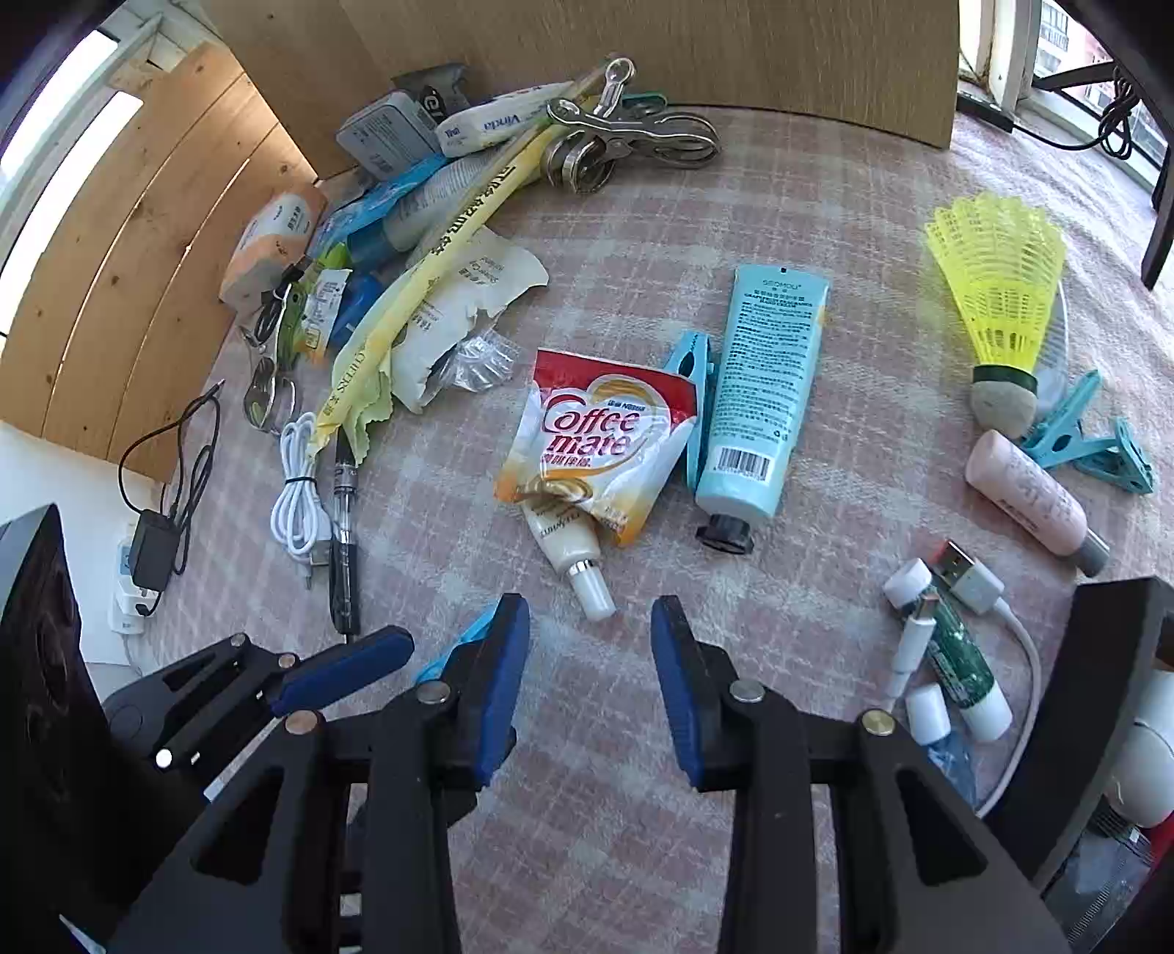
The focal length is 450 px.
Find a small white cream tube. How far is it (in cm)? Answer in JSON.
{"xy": [564, 531], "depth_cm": 14.9}
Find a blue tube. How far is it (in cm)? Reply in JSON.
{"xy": [776, 306], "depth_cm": 14.4}
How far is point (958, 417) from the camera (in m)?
0.117
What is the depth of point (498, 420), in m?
0.180
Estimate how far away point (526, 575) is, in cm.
16.1
